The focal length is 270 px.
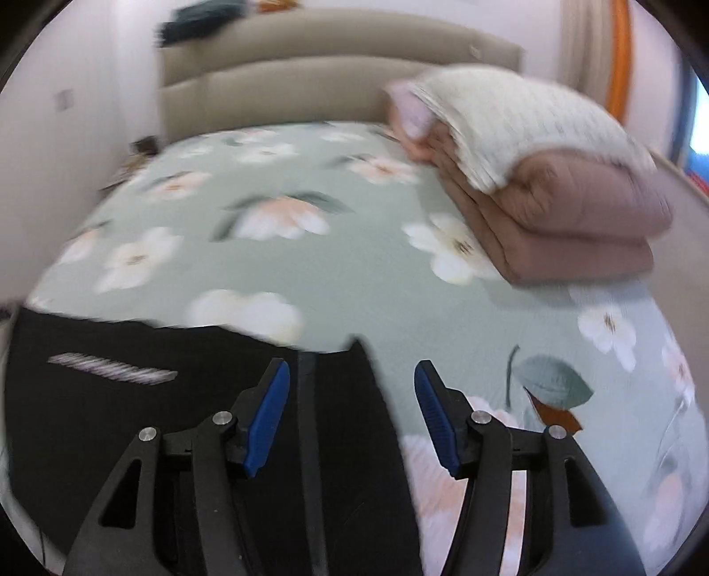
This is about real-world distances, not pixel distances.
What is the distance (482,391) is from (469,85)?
659mm

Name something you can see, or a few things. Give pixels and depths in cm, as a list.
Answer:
- floral bedsheet (336, 265): 37.9 cm

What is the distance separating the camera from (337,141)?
31.92 inches

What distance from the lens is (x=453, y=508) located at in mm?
171

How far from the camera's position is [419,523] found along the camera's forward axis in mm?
164

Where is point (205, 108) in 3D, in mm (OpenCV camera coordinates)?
(-707, -884, 917)

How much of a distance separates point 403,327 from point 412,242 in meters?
0.172

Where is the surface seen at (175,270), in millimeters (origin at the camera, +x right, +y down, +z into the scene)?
(-282, -38, 361)

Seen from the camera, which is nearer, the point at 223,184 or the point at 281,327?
the point at 281,327

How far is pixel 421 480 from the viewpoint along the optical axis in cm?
19.3

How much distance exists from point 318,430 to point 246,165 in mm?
719

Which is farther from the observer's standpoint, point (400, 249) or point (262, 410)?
point (400, 249)

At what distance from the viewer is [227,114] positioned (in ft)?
3.141

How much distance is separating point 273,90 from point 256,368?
1212mm

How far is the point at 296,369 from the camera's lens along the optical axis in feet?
0.856

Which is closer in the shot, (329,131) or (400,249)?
(400,249)

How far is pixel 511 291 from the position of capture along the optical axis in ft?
1.182

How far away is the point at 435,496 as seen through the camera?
18.1 cm
